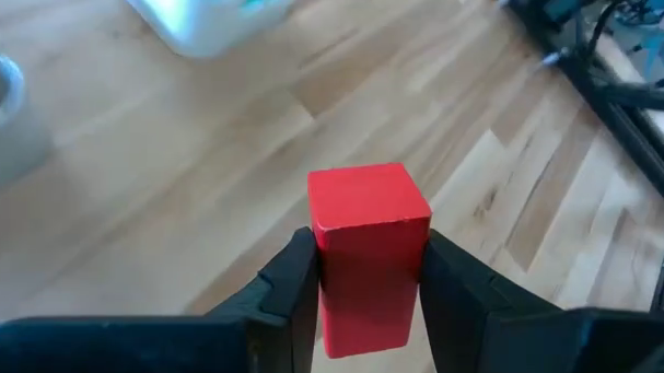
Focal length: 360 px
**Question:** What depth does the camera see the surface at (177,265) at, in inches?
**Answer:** It's roughly 9.6 in from the lens.

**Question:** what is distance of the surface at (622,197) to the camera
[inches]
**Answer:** I'd estimate 18.8 in.

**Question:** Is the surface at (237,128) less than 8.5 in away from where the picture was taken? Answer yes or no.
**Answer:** no

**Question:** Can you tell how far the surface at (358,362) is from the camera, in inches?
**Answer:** It's about 10.9 in away.

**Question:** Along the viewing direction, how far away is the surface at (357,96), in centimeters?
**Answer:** 34.3 cm from the camera.

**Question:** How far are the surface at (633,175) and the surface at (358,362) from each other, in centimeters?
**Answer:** ~50.0 cm

